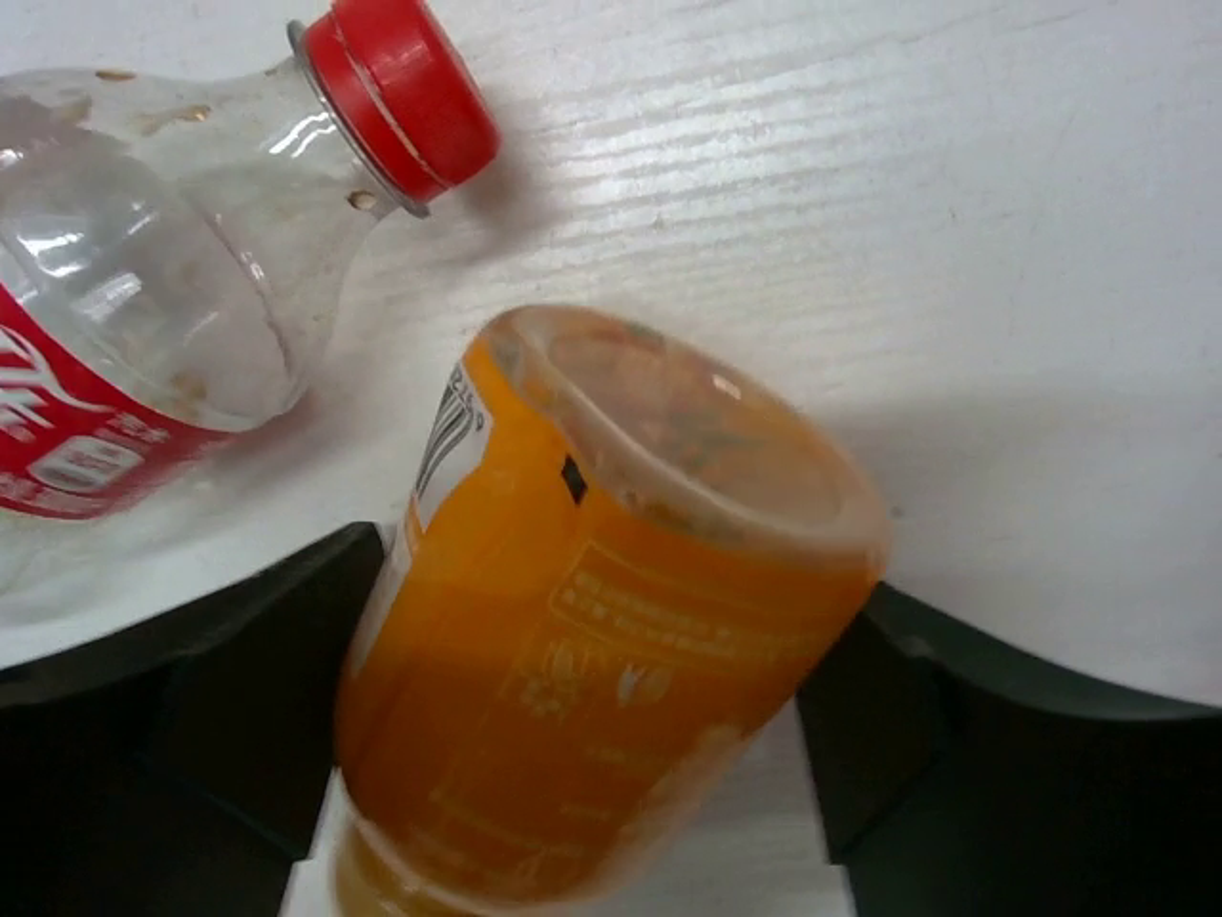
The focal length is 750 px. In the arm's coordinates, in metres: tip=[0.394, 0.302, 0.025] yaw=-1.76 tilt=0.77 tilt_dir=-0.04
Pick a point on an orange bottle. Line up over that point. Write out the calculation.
Orange bottle: pixel (590, 629)
Going straight down, the gripper lands at: (579, 553)
Gap right in the picture ≈ 0.012 m
Gap up in the picture ≈ 0.004 m
Picture right, in the arm's axes = (cos(yaw), sin(yaw)) = (cos(-1.76), sin(-1.76)) = (-0.188, -0.982)
Picture up, in the arm's axes = (-sin(yaw), cos(yaw)) = (0.982, -0.188)
Move = gap right · picture right + gap up · picture up = 0.012 · (-0.188, -0.982) + 0.004 · (0.982, -0.188) = (0.002, -0.013) m
New position = tip + move = (0.394, 0.302) + (0.002, -0.013) = (0.396, 0.289) m
Length of the move = √(0.002² + (-0.013)²) = 0.013 m
Lined up before the move (within 0.02 m)? 0.013 < 0.02, so yes
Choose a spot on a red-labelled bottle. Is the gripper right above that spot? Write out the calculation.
Red-labelled bottle: pixel (153, 363)
Going straight down, the gripper lands at: (579, 553)
Gap right in the picture ≈ -0.056 m
Gap up in the picture ≈ 0.037 m
Picture right, in the arm's axes = (cos(yaw), sin(yaw)) = (cos(-1.76), sin(-1.76)) = (-0.188, -0.982)
Picture up, in the arm's axes = (-sin(yaw), cos(yaw)) = (0.982, -0.188)
Move = gap right · picture right + gap up · picture up = -0.056 · (-0.188, -0.982) + 0.037 · (0.982, -0.188) = (0.047, 0.048) m
New position = tip + move = (0.394, 0.302) + (0.047, 0.048) = (0.441, 0.350) m
Length of the move = √(0.047² + 0.048²) = 0.067 m
Lined up (within 0.02 m)? 0.067 ≥ 0.02, so no
